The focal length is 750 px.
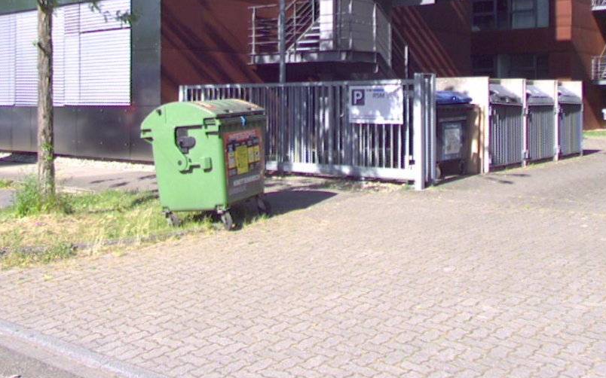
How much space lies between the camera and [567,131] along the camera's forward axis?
53.9 ft

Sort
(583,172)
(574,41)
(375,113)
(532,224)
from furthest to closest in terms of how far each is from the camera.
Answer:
(574,41) → (583,172) → (375,113) → (532,224)

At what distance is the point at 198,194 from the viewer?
8317mm

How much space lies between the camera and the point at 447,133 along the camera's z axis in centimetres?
1254

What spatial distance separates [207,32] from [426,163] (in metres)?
6.23

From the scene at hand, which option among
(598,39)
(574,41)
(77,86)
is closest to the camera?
(77,86)

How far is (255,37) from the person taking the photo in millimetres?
16327

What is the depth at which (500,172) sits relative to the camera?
13.9m

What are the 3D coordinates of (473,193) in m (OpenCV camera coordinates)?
(2.46, 0.04, 11.08)

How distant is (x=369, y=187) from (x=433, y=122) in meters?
1.42

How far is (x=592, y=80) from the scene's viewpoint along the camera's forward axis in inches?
1353

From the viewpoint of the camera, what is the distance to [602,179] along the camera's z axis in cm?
1284

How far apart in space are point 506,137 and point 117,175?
7.24 m

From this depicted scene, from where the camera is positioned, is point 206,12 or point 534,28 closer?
point 206,12

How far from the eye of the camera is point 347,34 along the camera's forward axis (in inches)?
669

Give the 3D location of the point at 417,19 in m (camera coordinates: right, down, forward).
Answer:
(3.37, -4.86, 21.91)

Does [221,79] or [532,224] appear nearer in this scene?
[532,224]

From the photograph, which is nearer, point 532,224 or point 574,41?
point 532,224

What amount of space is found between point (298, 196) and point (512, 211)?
2.95 m

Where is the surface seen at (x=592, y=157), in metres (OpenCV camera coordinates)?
(6.54, -0.71, 17.39)

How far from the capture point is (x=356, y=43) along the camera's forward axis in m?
17.1

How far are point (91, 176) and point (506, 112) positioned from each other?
7.80 m

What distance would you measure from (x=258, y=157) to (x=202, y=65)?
6.88m
